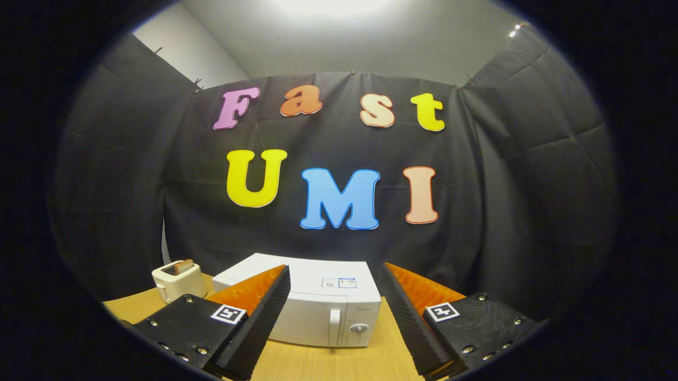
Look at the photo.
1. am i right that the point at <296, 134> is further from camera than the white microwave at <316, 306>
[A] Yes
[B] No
[A] Yes
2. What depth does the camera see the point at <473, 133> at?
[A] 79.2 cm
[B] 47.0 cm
[A] 79.2 cm
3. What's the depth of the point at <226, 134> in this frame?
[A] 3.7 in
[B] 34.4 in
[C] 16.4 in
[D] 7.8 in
[B] 34.4 in
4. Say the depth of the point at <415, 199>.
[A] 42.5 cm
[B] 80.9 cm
[B] 80.9 cm
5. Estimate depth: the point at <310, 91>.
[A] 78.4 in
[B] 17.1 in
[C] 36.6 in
[C] 36.6 in
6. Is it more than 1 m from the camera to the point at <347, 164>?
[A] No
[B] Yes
[A] No
